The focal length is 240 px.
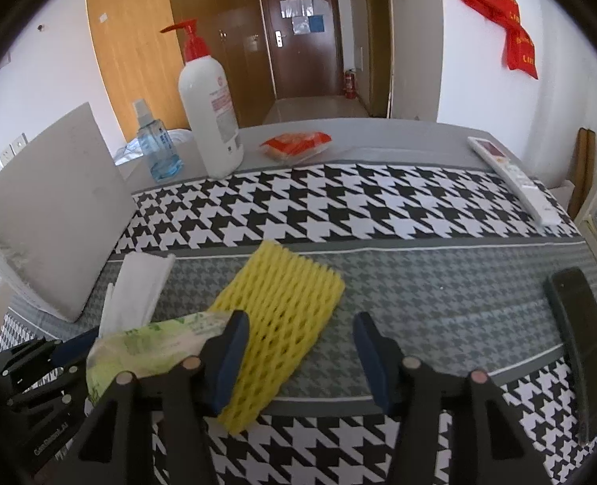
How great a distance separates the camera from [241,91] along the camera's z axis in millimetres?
1816

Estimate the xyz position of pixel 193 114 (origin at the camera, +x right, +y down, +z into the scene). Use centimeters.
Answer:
(-11.1, -13.7, 21.5)

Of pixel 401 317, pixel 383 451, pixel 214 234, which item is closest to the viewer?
pixel 383 451

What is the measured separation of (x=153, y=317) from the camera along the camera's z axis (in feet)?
0.513

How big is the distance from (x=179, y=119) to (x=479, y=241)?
148.6 centimetres

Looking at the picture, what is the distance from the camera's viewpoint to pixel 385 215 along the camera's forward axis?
7.91 inches

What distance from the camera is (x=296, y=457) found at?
8.8cm

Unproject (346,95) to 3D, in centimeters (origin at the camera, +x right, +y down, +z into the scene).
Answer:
(68.3, -211.3, 297.8)

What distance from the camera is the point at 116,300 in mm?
140

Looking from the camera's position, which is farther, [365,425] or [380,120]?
[380,120]

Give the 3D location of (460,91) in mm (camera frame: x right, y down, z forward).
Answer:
(797, -762, 823)

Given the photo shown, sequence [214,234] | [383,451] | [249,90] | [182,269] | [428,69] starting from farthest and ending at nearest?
1. [249,90]
2. [428,69]
3. [214,234]
4. [182,269]
5. [383,451]

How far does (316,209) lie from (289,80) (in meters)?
3.672

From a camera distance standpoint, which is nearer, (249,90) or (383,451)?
(383,451)

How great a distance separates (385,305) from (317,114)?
2.851 m

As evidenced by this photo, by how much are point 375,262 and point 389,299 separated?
31mm

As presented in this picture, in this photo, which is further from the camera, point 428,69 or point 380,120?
point 428,69

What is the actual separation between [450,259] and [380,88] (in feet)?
8.803

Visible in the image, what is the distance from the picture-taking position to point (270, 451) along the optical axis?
92mm

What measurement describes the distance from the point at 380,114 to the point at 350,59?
1.255 metres

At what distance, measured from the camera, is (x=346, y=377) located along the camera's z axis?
118 mm

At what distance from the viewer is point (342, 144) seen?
299 millimetres

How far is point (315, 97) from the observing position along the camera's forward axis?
3.164 metres
